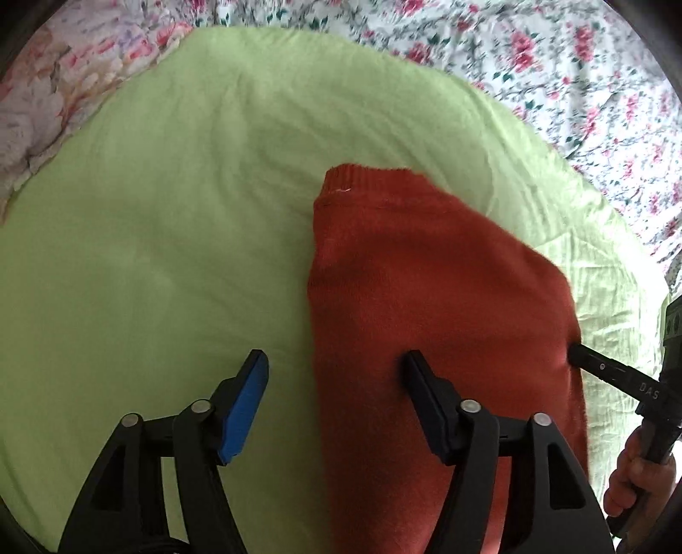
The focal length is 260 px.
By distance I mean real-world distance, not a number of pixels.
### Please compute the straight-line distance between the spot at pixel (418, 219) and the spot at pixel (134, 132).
I'd say 9.7 inches.

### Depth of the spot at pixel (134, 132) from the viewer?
Roughly 6.0 inches from the viewpoint.

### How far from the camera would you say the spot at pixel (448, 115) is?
Its depth is about 8.1 inches.

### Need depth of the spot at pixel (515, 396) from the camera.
It's roughly 4.3 inches from the lens.

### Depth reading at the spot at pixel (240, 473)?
Maybe 4.1 inches.

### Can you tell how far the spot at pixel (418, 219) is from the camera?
It's roughly 5.3 inches from the lens.

